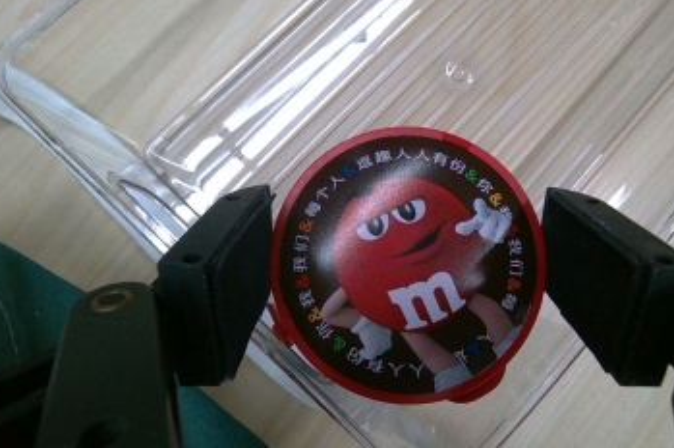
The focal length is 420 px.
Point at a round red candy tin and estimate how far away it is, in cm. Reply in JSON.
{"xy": [410, 250], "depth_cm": 8.7}
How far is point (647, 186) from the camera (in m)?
0.19
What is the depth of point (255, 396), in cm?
17.1
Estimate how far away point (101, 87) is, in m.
0.19
